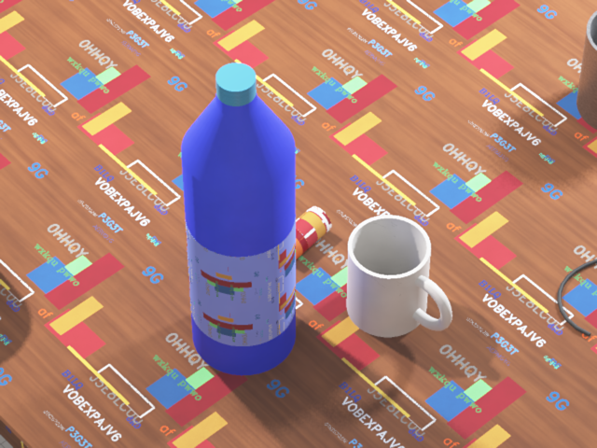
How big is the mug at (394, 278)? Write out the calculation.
Actual size ≈ 10.2 cm
Edge pixels: (387, 215), (402, 334)
Size in the image = √((402 − 387)² + (334 − 215)²) = 120 px
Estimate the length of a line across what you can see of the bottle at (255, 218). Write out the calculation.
Actual size ≈ 8.6 cm
Edge pixels: (186, 218), (295, 218)
Size in the image = 295 − 186 = 109 px
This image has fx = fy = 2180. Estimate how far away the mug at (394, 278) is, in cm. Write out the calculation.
Depth = focal length × actual size ÷ size in the image = 2180 × 10.2 ÷ 120 = 185.3 cm
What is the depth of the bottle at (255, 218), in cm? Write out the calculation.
Depth = focal length × actual size ÷ size in the image = 2180 × 8.6 ÷ 109 = 172.0 cm
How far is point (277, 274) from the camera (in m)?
1.74
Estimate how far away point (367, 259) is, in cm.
186.7
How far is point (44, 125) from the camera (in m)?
2.01
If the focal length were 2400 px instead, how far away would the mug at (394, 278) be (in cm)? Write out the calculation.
Depth = focal length × actual size ÷ size in the image = 2400 × 10.2 ÷ 120 = 204.0 cm
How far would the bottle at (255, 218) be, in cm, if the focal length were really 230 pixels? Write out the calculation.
Depth = focal length × actual size ÷ size in the image = 230 × 8.6 ÷ 109 = 18.1 cm
